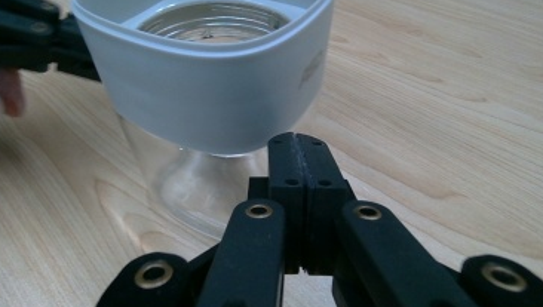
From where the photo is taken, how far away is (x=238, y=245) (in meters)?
0.06

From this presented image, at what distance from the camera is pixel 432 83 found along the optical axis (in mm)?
240

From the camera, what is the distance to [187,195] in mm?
168

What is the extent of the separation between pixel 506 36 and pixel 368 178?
0.23 meters

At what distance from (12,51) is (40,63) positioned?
0.01 metres

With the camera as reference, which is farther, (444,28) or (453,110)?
(444,28)

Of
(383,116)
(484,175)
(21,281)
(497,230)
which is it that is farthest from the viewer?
(383,116)

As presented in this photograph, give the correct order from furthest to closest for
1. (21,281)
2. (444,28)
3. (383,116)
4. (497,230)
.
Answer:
(444,28) > (383,116) > (497,230) > (21,281)

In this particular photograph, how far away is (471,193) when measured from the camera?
175mm

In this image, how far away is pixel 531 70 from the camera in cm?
25.5

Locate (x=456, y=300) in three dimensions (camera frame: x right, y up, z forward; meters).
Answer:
(0.028, -0.022, 0.048)

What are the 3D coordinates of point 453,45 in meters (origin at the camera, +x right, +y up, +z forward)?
(0.157, 0.094, 0.277)

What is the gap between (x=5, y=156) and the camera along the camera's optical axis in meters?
0.18

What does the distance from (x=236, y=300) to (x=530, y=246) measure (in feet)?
0.56

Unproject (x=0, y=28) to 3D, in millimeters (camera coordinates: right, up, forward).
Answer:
(-112, 52, 128)

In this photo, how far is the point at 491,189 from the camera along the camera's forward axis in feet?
0.58

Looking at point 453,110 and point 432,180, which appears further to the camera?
point 453,110

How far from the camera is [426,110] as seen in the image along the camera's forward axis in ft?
0.72

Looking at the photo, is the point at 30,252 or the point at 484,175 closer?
the point at 30,252

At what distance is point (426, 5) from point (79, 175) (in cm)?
34.8

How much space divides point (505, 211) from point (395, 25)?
7.72 inches

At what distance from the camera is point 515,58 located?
0.27 meters
